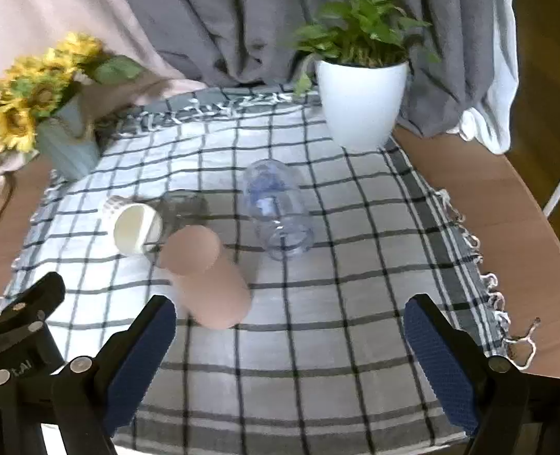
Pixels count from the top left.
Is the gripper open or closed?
Open
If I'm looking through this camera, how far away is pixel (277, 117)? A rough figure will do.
The depth is 57cm.
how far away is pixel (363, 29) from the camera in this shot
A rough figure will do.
Close to 33cm.
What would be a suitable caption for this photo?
A robot gripper reaches over a table with a checked cloth, a few bottle-like items and two potted plants or flowers.
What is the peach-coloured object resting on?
A checked cloth
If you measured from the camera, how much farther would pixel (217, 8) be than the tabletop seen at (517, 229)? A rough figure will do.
About 7cm further away.
